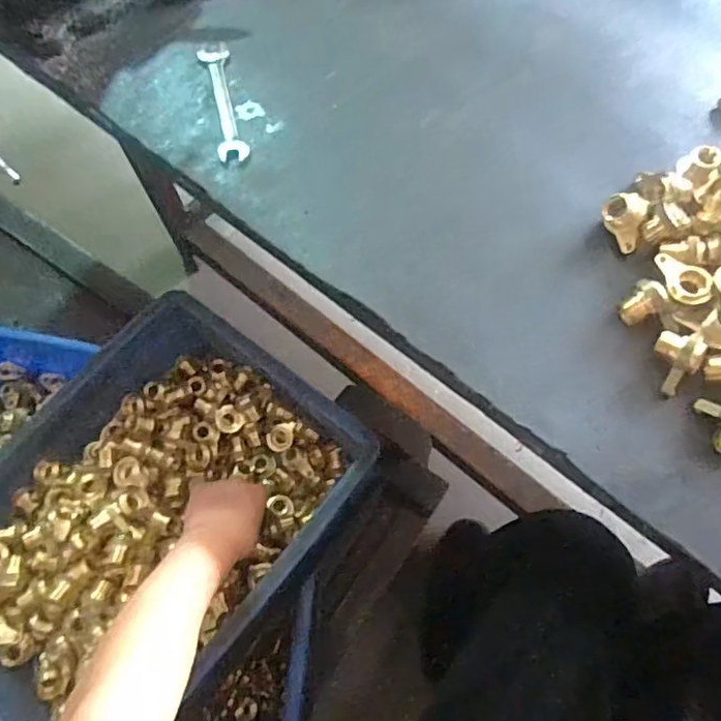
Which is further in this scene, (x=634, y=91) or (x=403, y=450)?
(x=403, y=450)

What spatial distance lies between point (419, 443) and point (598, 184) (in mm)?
479

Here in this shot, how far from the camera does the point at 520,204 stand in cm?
51.6

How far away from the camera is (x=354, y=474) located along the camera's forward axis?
0.574 m

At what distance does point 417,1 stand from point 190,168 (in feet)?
0.922

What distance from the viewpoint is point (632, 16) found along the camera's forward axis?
0.599 meters

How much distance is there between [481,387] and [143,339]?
16.90 inches

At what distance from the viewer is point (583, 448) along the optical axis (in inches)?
16.09

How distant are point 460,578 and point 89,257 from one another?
80.5cm

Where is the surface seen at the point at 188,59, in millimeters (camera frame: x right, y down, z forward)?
(-165, -290, 580)

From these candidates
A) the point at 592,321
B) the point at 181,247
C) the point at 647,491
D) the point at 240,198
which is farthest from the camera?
the point at 181,247

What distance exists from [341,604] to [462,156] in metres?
0.602

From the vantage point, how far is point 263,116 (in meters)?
0.546

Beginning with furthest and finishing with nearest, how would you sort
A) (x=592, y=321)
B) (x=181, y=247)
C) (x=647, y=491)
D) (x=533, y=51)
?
(x=181, y=247) → (x=533, y=51) → (x=592, y=321) → (x=647, y=491)

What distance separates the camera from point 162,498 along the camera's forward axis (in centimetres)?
63.9

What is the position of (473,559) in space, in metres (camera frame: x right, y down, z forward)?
(0.167, 0.294, 0.884)

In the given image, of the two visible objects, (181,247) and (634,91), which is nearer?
(634,91)

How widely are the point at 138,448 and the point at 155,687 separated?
333mm

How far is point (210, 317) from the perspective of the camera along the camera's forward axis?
645 mm

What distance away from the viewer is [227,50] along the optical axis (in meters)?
0.580

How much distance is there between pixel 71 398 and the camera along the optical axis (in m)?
0.646

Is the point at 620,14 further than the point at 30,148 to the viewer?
No

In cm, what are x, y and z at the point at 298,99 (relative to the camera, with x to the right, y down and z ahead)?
(-5.7, -23.9, 55.1)
